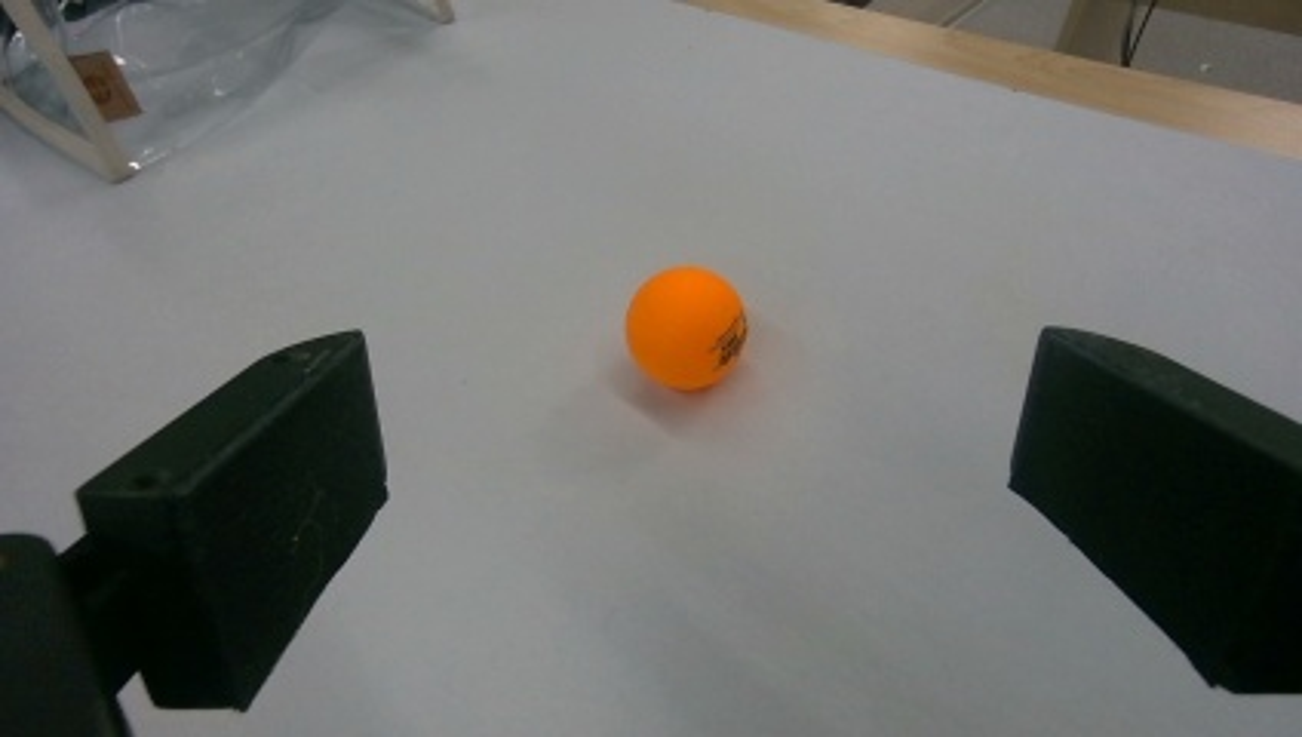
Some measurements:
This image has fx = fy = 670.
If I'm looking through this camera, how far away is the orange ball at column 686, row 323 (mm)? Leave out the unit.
206
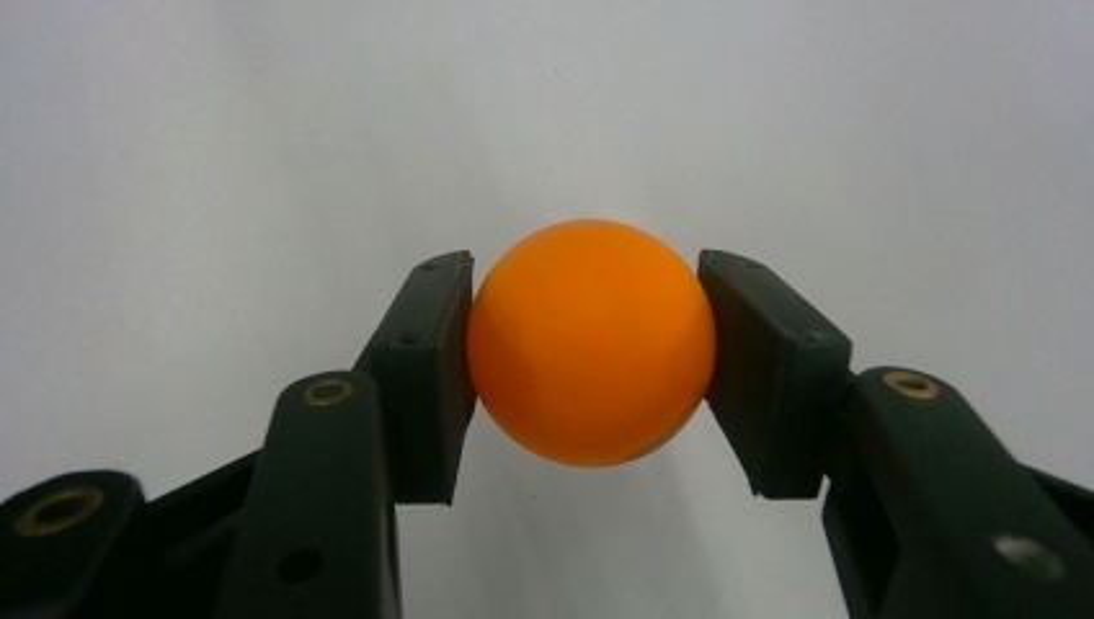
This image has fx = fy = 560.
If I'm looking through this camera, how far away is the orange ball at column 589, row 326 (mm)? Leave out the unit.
88
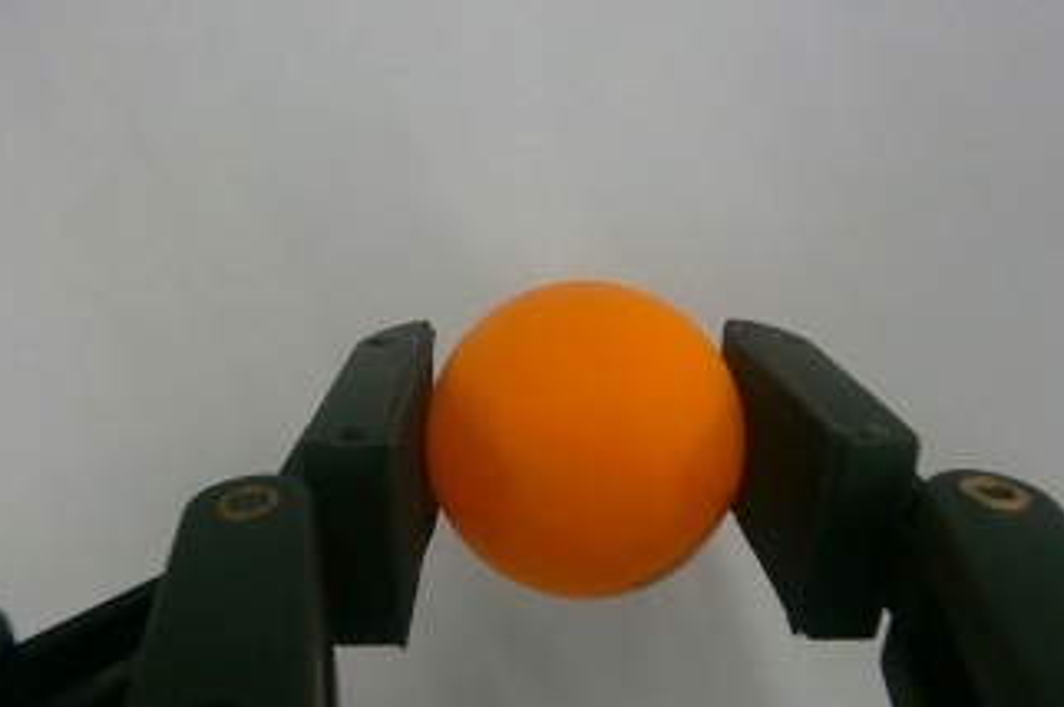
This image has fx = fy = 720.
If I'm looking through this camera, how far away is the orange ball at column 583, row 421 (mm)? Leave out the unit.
87
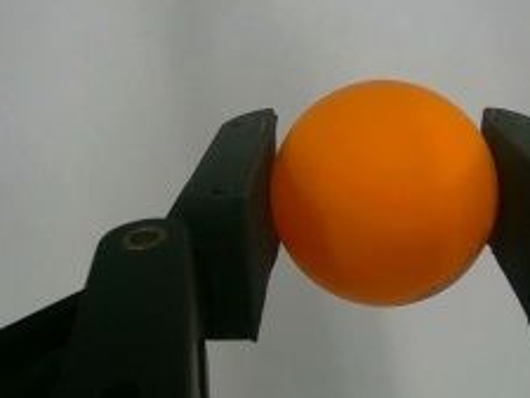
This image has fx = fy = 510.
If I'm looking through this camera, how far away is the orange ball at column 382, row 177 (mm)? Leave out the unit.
87
